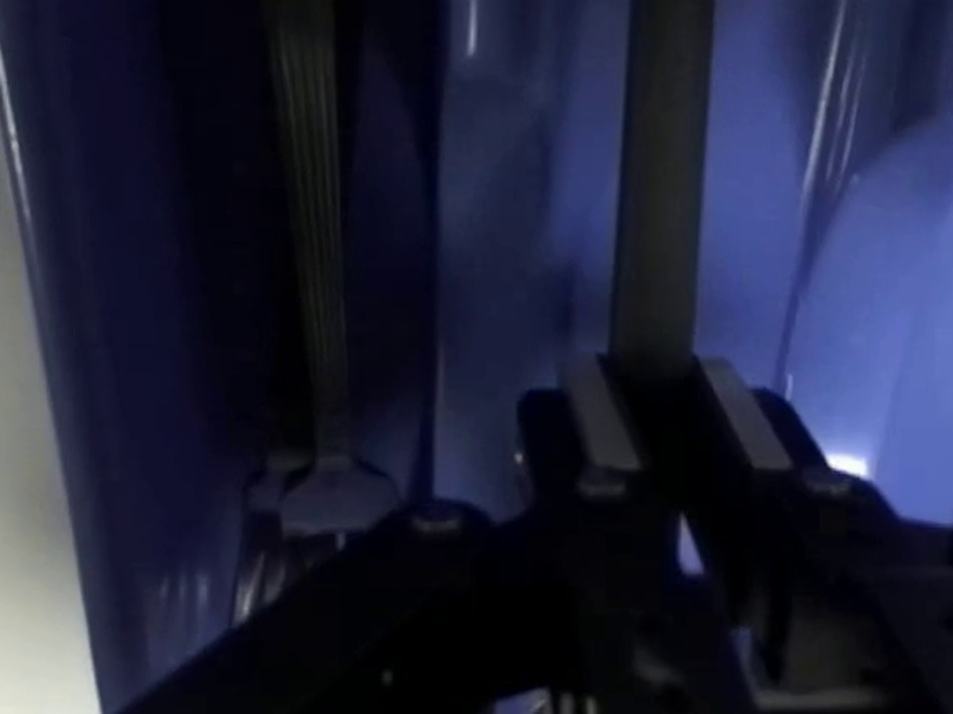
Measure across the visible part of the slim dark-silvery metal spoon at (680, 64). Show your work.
Physical span: about 1.1 cm
Opposite edges: (627, 61), (710, 66)
Span in the image = sqrt((710 - 627)^2 + (66 - 61)^2) = 83 px
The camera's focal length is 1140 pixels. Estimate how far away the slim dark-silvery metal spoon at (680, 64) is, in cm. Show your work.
Distance = focal length * physical span / span in the image = 1140 * 1.1 / 83 = 15.1 cm
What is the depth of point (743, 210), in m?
0.21
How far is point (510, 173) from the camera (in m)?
0.20
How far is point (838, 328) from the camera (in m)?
0.22
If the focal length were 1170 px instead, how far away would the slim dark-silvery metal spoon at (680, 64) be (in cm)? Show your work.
Distance = focal length * physical span / span in the image = 1170 * 1.1 / 83 = 15.5 cm
